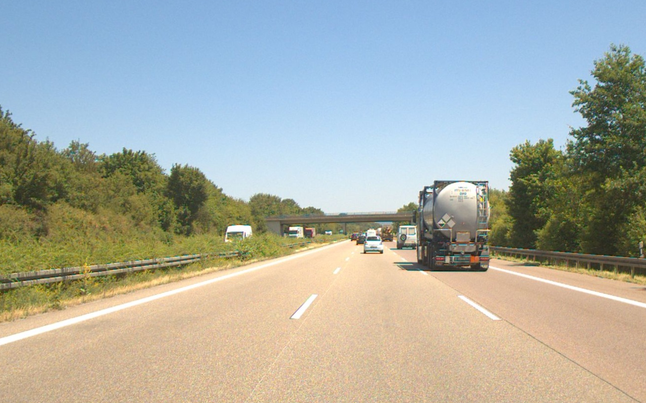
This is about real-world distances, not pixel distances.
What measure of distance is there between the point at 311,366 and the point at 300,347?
1500 mm

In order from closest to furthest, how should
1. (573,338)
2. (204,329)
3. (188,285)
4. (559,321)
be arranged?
(573,338), (204,329), (559,321), (188,285)

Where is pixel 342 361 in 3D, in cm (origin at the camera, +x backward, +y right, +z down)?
(-971, 23, 186)

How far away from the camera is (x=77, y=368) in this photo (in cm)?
935

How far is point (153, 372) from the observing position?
9.14 metres

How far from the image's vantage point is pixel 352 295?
2013 centimetres

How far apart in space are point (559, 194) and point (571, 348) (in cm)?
4302

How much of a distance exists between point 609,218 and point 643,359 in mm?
37035

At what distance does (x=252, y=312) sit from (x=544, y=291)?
951cm

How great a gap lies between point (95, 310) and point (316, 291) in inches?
263

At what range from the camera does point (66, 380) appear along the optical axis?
8.49m

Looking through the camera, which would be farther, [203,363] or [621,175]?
[621,175]

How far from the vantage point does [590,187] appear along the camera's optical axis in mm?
42075

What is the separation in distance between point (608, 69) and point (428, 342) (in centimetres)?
3412

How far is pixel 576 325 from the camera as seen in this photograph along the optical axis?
13.5 metres

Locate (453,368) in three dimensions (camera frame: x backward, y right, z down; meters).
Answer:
(-9.12, 1.50, 1.84)

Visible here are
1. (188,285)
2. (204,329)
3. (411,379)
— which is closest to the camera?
(411,379)

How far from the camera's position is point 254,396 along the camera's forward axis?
7607mm

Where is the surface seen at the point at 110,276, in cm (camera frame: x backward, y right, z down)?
(-2405, -624, 212)

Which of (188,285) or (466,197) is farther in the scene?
(466,197)

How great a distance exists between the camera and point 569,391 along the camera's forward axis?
7.67 m

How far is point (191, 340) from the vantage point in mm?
11680

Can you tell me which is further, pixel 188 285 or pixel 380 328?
pixel 188 285
